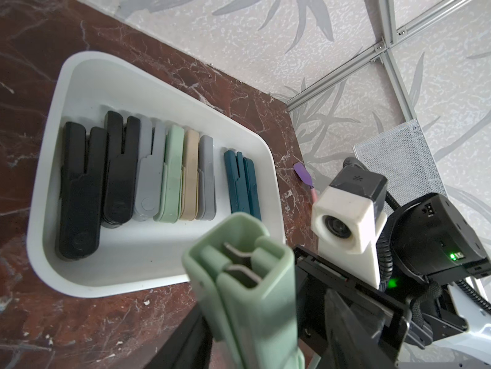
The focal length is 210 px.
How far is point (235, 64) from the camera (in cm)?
57.0
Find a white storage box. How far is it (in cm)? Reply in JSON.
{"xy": [134, 262], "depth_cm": 26.4}
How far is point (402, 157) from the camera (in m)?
0.648
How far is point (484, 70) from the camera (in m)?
0.561
